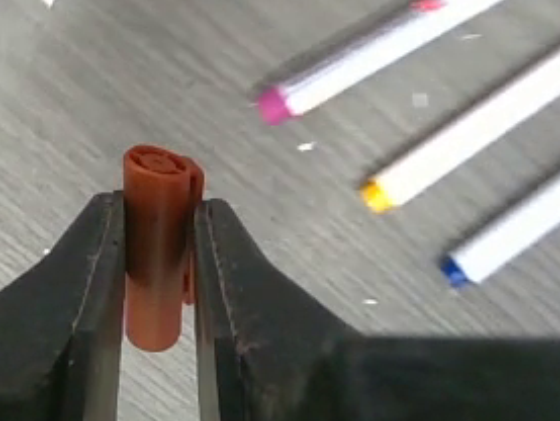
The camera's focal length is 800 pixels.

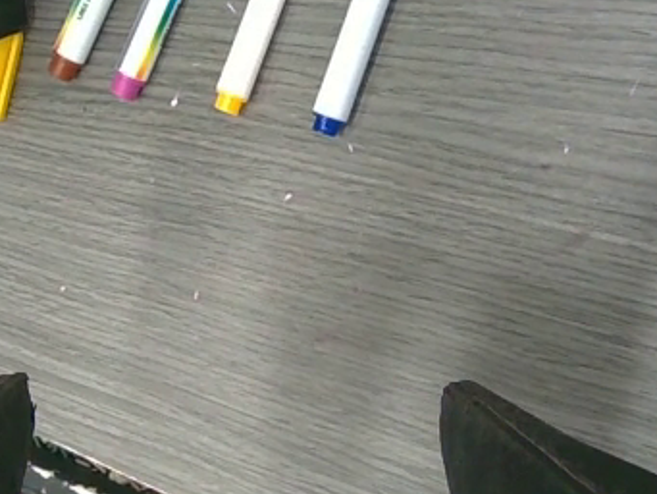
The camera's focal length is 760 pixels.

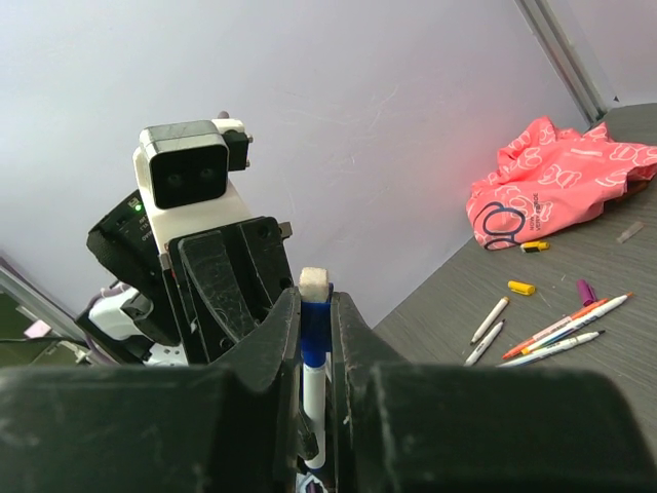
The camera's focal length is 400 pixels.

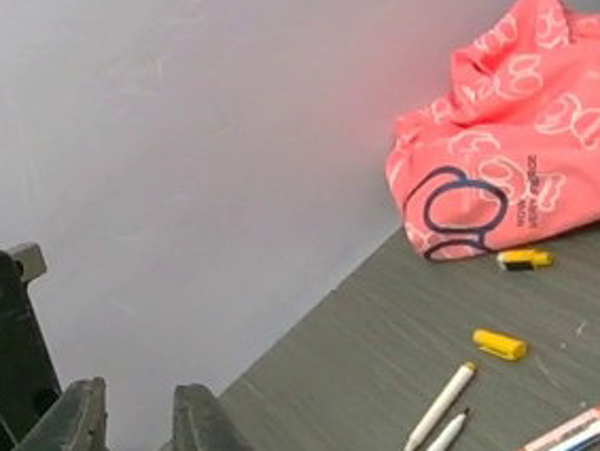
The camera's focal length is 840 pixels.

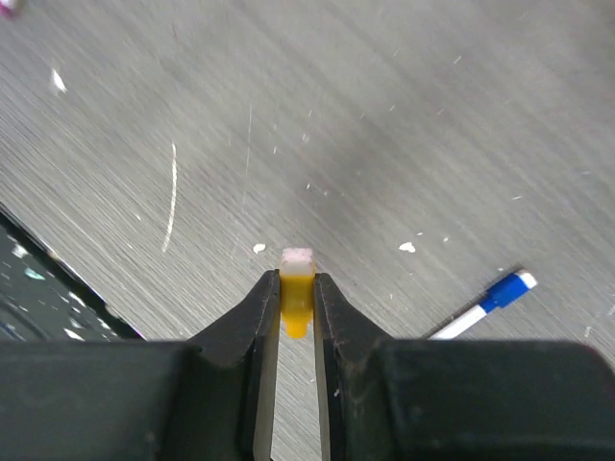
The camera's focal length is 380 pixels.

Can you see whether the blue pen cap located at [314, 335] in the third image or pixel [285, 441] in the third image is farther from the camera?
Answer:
That would be the blue pen cap located at [314, 335] in the third image.
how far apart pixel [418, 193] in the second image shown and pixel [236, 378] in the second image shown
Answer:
About 8.0 centimetres.
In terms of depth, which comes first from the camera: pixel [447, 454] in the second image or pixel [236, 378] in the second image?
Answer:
Pixel [447, 454] in the second image sits closer.
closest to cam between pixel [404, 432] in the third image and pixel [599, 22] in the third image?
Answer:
Pixel [404, 432] in the third image is closer to the camera.
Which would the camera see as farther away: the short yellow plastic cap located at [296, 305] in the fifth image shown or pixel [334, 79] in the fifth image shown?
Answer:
Farther: pixel [334, 79] in the fifth image shown
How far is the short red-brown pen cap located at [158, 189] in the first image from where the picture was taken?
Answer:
It's 13.6 centimetres away.
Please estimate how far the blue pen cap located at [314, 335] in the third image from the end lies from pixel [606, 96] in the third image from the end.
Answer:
About 90.6 centimetres.
